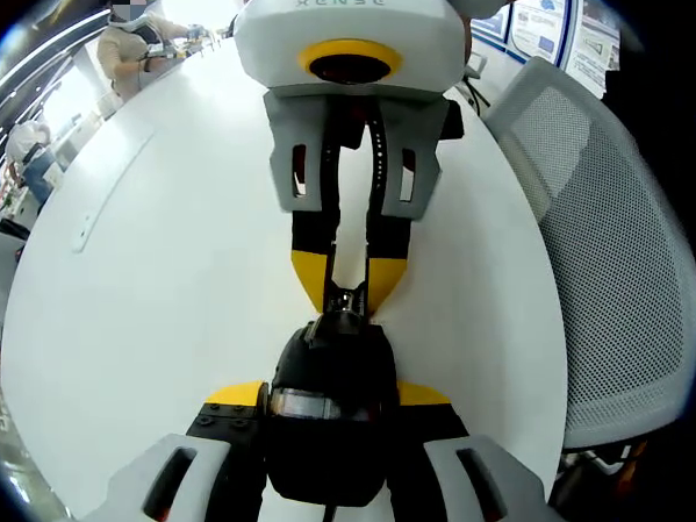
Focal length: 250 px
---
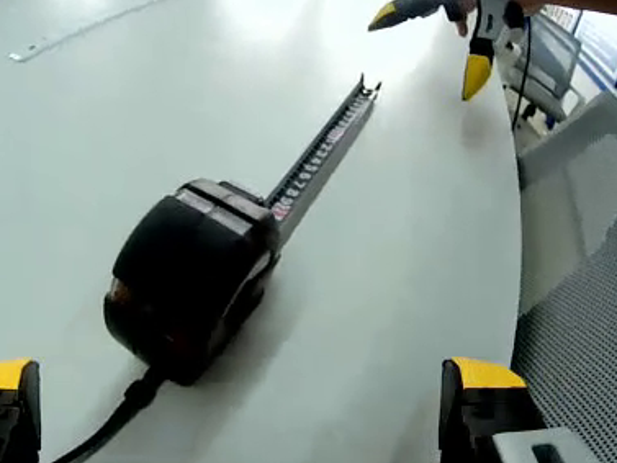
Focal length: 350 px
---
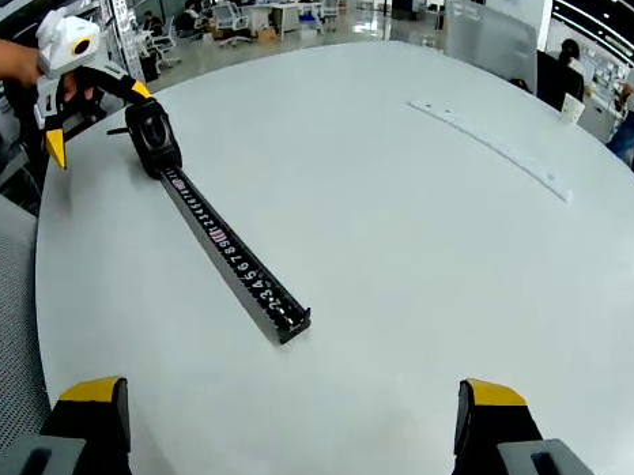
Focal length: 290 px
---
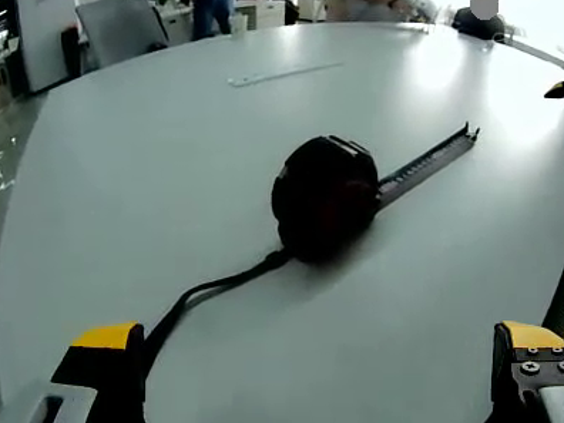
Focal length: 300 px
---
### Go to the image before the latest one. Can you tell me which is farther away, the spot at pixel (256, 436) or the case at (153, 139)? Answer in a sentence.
It would be the case at (153, 139).

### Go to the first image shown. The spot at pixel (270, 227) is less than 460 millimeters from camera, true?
yes

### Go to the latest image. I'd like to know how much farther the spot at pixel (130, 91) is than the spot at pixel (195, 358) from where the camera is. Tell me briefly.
429 millimeters.

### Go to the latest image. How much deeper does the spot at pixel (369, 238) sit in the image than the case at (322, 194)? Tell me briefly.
Just about 60 millimeters.

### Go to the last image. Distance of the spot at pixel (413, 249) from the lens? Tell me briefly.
Around 251 millimeters.

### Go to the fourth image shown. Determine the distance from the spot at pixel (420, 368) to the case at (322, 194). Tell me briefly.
Approximately 143 millimeters.

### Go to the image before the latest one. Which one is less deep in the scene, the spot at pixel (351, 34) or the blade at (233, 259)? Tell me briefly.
The blade at (233, 259), I think.

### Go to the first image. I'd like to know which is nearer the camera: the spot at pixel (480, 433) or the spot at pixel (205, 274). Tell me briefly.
Looks like the spot at pixel (480, 433).

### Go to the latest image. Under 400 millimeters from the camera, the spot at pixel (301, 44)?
no

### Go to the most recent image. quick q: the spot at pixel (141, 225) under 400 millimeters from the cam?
yes

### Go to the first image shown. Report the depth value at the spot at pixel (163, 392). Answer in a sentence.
The camera is 133 millimeters from the spot at pixel (163, 392).

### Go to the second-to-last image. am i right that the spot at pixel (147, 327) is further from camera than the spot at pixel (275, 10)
no

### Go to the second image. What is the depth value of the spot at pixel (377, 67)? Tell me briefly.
Estimated at 437 millimeters.

